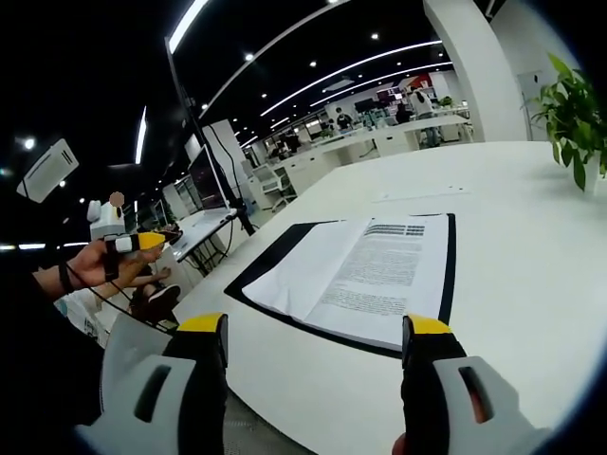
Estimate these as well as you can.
Kindly provide the distance between the folder @ x=276, y=250 and point x=299, y=285.
(A) 8 in
(B) 17 in
A
distance from camera to the folder @ x=276, y=250?
(A) 41 in
(B) 22 in
B
Could you tell me how far apart point x=297, y=229 and point x=190, y=100 really are?
(A) 14 in
(B) 28 in
(C) 7 in
B
Please verify whether the lens is less than 19 in from point x=297, y=229.
(A) Yes
(B) No
B
